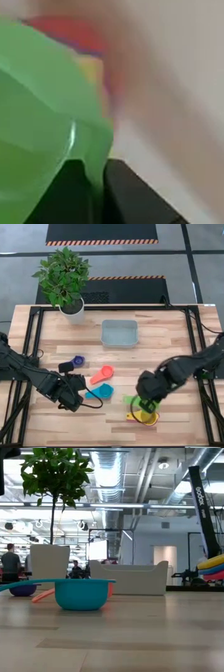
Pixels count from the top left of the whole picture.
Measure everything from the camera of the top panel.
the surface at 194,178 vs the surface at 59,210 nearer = The surface at 59,210.
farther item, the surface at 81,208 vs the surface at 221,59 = The surface at 221,59.
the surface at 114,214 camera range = 0.082 m.
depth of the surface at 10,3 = 0.272 m.
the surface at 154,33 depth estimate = 0.271 m.
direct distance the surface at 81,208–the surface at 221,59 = 0.209 m.
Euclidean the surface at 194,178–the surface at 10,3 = 0.156 m.
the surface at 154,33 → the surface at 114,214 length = 0.200 m.
